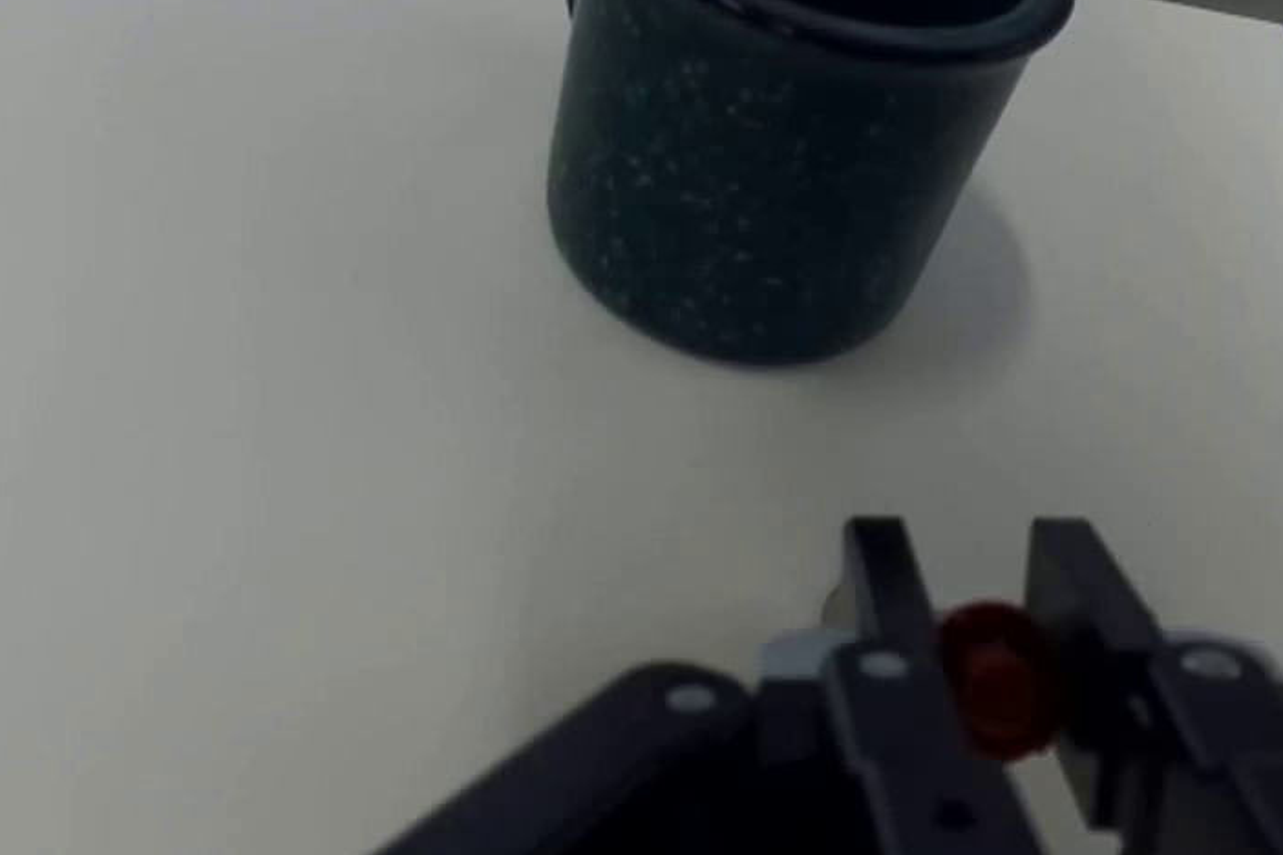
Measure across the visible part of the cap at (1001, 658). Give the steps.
Real size ≈ 1.8 cm
Opposite edges: (983, 602), (1033, 753)
Apparent size = √((1033 − 983)² + (753 − 602)²) = 159 px
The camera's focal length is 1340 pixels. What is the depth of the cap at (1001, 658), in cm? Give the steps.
Distance = focal length × real size ÷ apparent size = 1340 × 1.8 ÷ 159 = 15.2 cm
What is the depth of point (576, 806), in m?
0.10
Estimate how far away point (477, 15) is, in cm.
36.7
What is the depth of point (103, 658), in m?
0.23
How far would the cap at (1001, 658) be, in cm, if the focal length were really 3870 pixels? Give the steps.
Distance = focal length × real size ÷ apparent size = 3870 × 1.8 ÷ 159 = 43.8 cm
